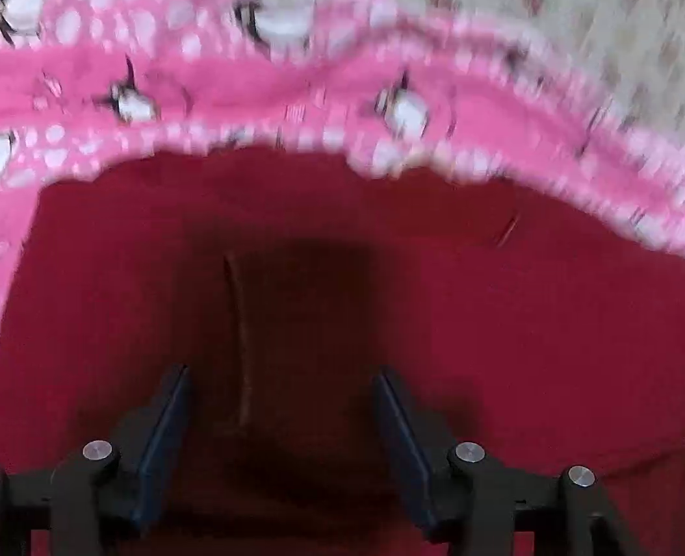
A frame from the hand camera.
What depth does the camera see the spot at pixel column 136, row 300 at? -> 129 millimetres
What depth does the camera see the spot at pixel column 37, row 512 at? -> 52 millimetres
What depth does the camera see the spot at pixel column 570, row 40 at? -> 280 millimetres
